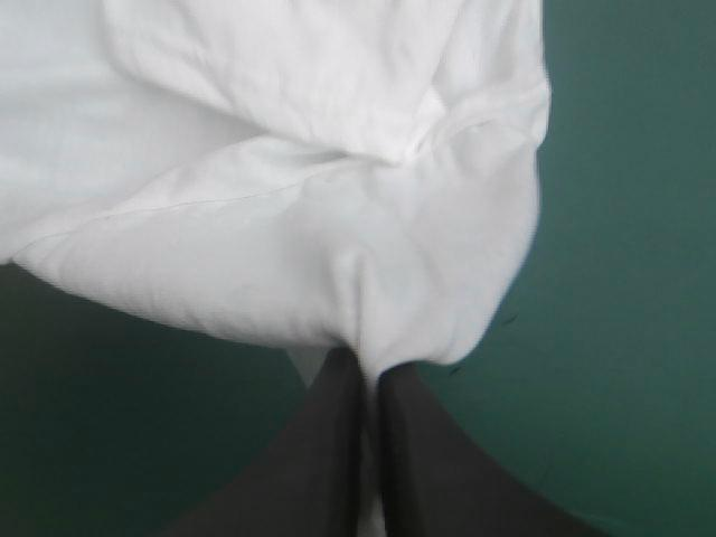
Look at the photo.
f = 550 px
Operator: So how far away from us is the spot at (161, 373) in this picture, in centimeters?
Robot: 25.7 centimeters.
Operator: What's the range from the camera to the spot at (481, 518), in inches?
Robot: 2.4 inches.
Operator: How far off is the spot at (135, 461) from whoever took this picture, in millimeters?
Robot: 259 millimeters.
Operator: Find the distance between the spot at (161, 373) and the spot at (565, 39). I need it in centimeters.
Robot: 23.4 centimeters.
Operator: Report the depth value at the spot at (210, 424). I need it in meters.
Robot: 0.258 meters.
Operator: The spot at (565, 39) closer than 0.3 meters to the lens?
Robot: Yep.
